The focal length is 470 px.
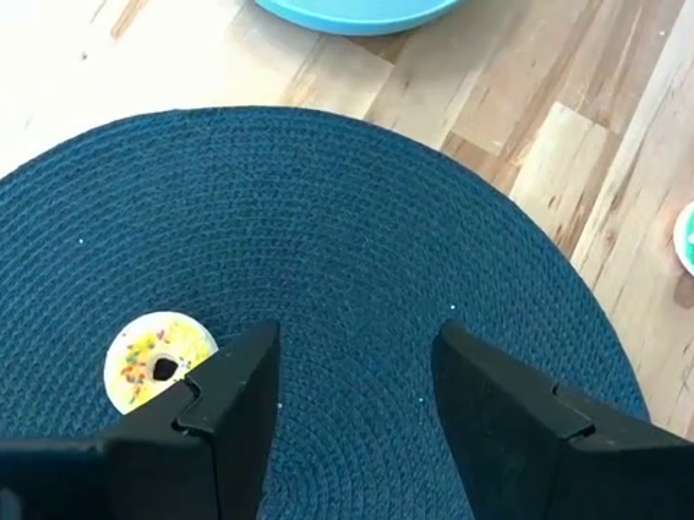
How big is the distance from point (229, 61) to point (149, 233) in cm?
10.3

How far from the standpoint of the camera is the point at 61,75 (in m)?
0.24

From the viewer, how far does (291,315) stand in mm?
227

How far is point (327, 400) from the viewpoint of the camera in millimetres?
222

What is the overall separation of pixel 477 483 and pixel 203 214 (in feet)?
0.61

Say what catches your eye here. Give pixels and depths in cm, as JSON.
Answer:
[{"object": "mat", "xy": [333, 233], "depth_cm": 23.8}]

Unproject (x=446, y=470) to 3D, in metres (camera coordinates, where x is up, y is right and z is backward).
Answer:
(-0.099, 0.047, -0.222)

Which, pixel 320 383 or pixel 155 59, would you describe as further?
pixel 155 59

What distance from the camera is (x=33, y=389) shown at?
0.20m

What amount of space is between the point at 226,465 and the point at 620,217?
0.876 feet

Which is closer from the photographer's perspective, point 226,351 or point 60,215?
point 226,351

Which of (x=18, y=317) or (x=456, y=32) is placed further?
(x=456, y=32)

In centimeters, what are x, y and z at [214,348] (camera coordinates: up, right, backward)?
(-4.0, -6.0, -20.7)

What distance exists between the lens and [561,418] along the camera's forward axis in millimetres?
65

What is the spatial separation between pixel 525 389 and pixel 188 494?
0.05 meters

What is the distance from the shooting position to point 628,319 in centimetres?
25.1

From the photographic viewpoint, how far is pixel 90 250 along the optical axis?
22.0cm

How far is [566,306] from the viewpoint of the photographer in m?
0.25
